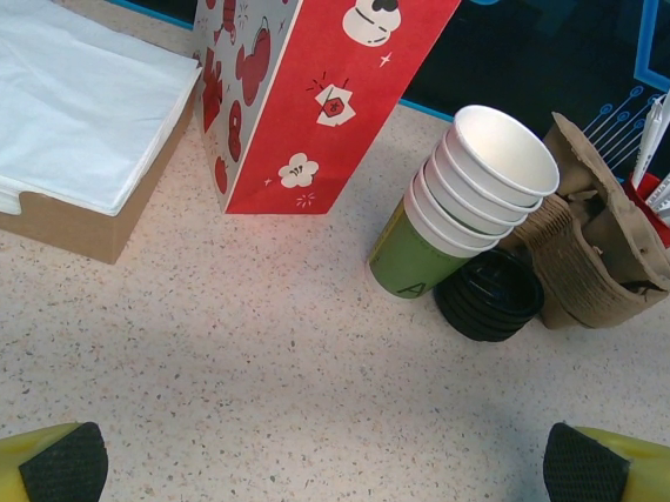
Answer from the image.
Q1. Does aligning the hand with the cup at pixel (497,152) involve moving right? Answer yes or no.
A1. Yes

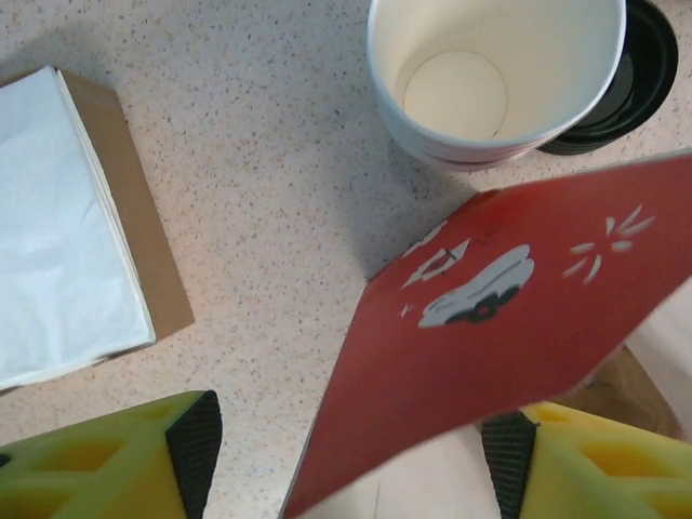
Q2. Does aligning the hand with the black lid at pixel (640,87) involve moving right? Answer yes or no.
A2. Yes

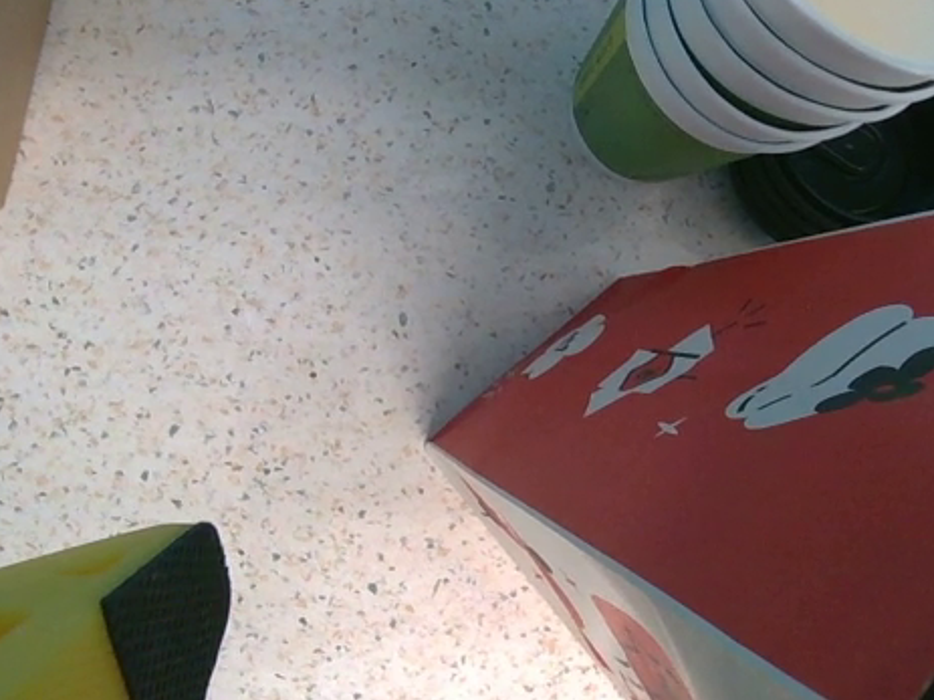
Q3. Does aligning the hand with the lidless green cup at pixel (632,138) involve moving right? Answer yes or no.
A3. Yes

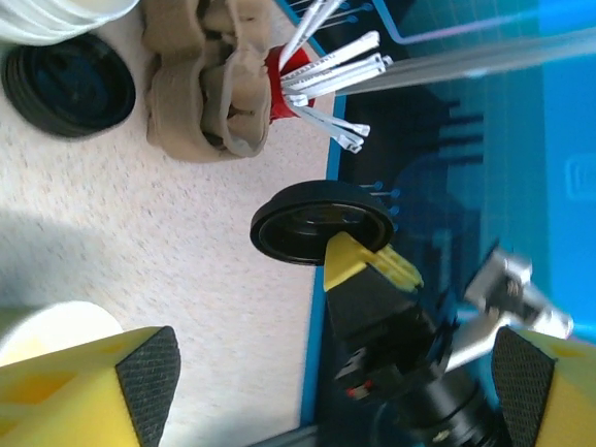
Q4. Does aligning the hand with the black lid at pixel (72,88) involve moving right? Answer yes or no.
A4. No

